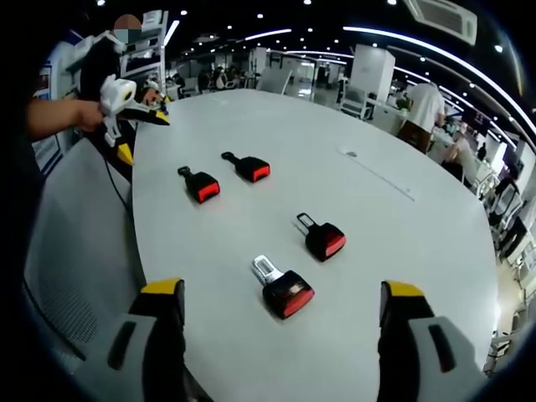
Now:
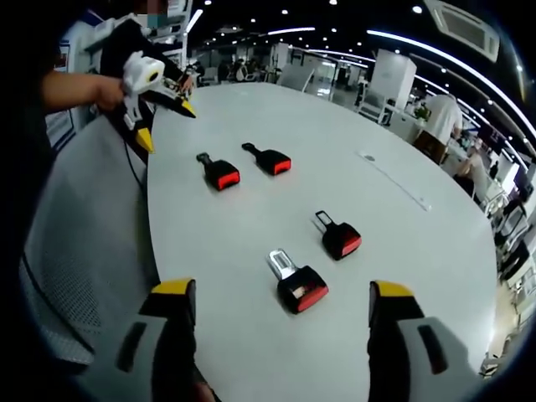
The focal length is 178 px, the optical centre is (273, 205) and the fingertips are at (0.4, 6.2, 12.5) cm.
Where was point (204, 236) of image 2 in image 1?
[189, 248]
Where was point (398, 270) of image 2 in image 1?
[387, 265]
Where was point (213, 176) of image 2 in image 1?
[194, 188]
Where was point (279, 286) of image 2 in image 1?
[264, 292]
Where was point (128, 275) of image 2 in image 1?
[122, 291]
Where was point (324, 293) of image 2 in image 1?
[310, 296]
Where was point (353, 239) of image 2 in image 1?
[336, 238]
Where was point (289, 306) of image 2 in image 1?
[276, 311]
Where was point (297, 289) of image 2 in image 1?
[282, 294]
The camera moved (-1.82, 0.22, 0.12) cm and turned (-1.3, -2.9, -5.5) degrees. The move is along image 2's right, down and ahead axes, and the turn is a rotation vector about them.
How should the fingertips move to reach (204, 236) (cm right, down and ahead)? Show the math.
In image 1: (189, 248)
Lens distortion: small
Corrected for the turn = (189, 248) rotated by (1.3, 2.9, 5.5) degrees = (197, 235)
Disparity in x = 197 − 204 = -7 px, too small to triangulate
Estimated depth ≈ 24.8 cm
Right of the camera ≈ -10.3 cm
Down from the camera ≈ 4.6 cm
From the fingertips = (right, down, depth) − fingertips = (-10.3, 4.6, 24.8) − (0.4, 6.2, 12.5) = (-10.7, -1.6, 12.3) cm
Between the fingers? no
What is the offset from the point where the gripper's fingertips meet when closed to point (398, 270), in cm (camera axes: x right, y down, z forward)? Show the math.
In image 1: (387, 265)
Lens distortion: too large to triangulate
Estimated depth ≈ 23.0 cm
Right of the camera ≈ 20.9 cm
Down from the camera ≈ 11.0 cm
From the fingertips = (right, down, depth) − fingertips = (20.9, 11.0, 23.0) − (0.4, 6.2, 12.5) = (20.5, 4.8, 10.5) cm
Between the fingers? no
